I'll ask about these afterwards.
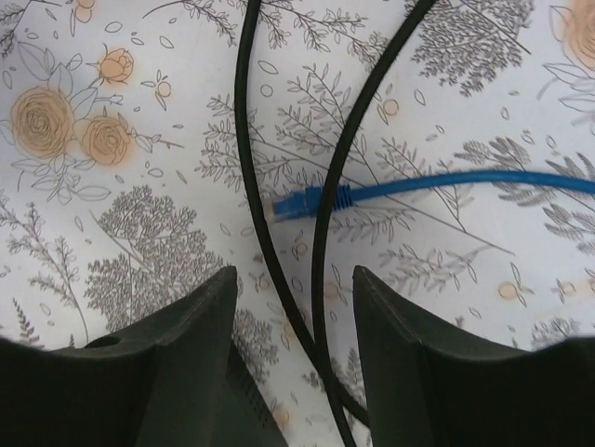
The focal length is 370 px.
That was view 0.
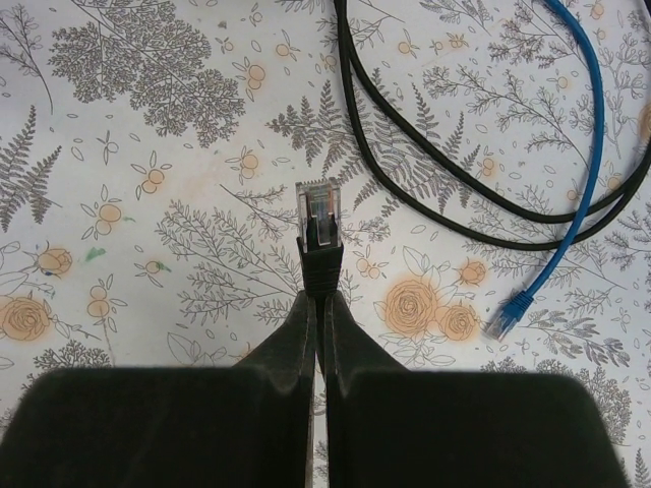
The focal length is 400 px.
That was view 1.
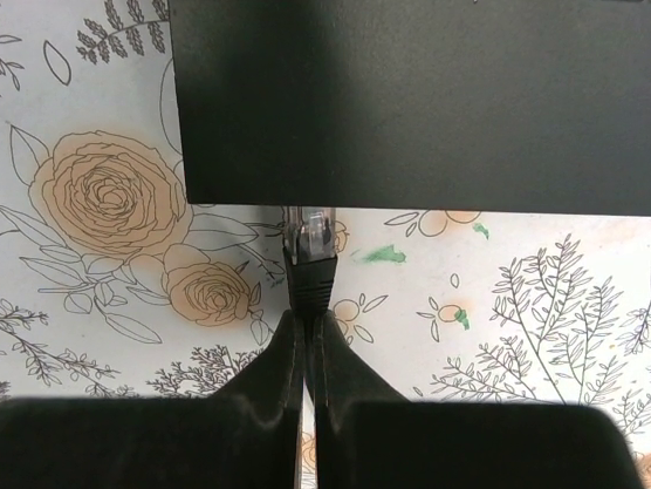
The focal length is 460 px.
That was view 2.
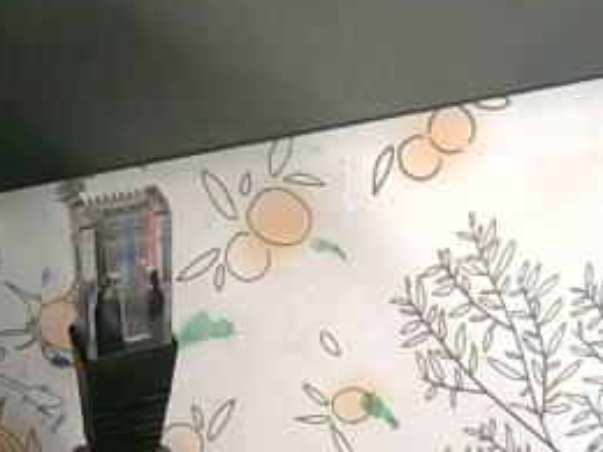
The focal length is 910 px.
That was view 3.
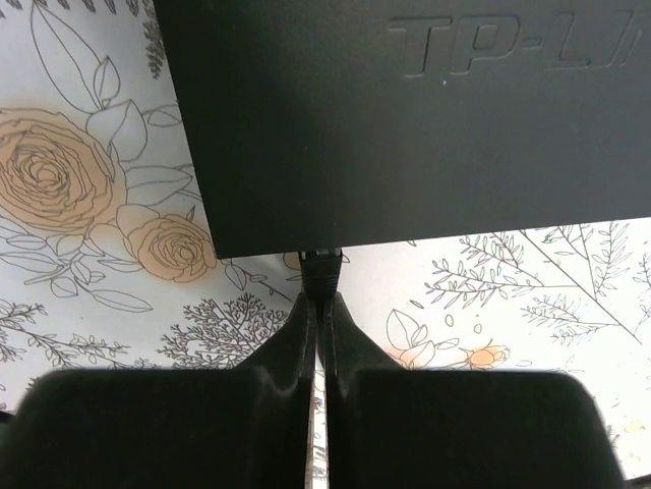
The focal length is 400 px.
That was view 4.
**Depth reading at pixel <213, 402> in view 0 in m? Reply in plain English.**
I'd estimate 0.103 meters.

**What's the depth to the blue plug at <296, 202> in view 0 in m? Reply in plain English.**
Estimated at 0.180 meters.

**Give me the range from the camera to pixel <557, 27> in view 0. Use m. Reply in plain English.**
Its depth is about 0.162 meters.

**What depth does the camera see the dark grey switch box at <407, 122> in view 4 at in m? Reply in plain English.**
Roughly 0.087 meters from the viewpoint.

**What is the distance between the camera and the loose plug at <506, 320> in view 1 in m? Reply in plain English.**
About 0.298 meters from the camera.

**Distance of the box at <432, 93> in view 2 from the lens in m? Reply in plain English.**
The camera is 0.090 meters from the box at <432, 93> in view 2.

